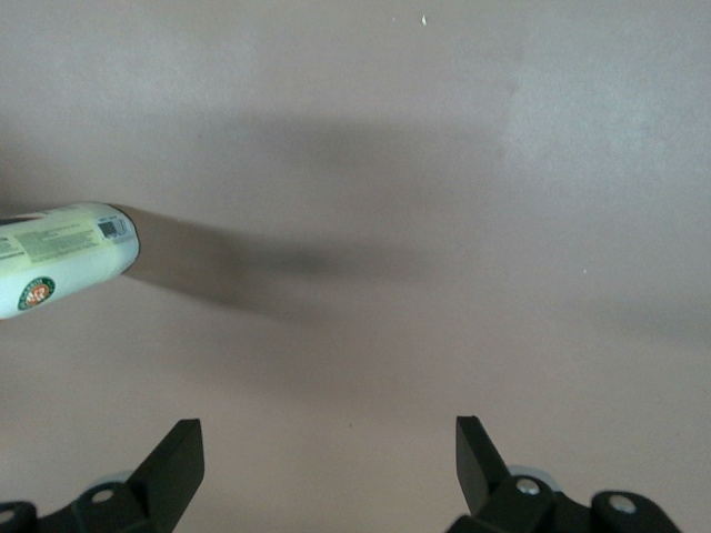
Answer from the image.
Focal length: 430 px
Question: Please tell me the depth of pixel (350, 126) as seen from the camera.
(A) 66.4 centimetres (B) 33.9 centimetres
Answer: (B) 33.9 centimetres

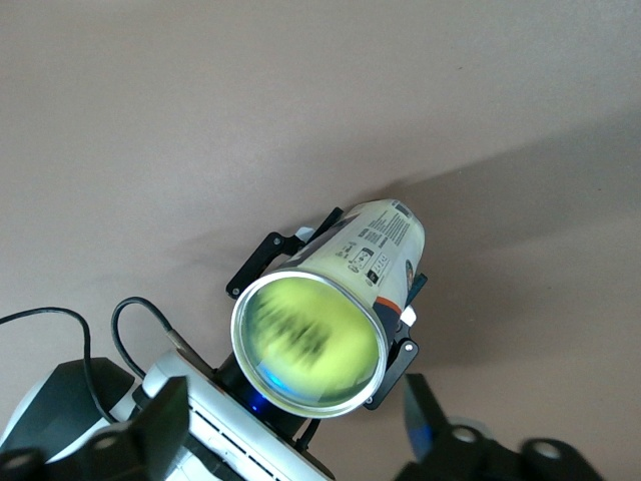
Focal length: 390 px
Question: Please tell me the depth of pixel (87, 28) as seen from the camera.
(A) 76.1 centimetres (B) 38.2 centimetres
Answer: (B) 38.2 centimetres

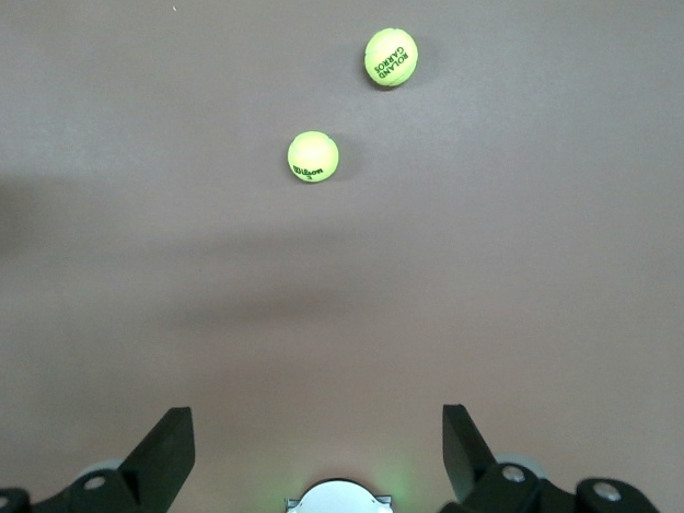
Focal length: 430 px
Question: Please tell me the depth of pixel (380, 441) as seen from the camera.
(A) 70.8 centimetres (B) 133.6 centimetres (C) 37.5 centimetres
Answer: (A) 70.8 centimetres

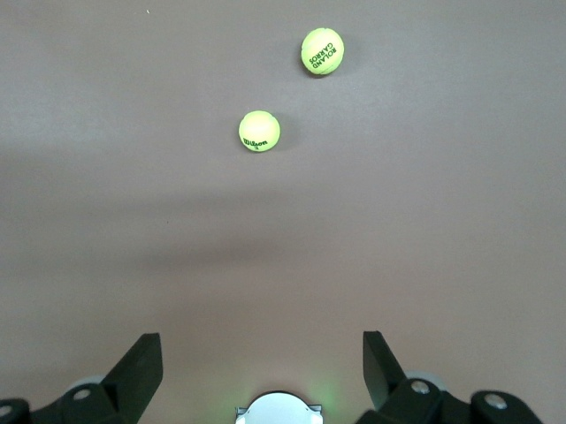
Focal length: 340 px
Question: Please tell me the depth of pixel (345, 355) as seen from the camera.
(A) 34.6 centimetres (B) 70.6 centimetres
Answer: (B) 70.6 centimetres

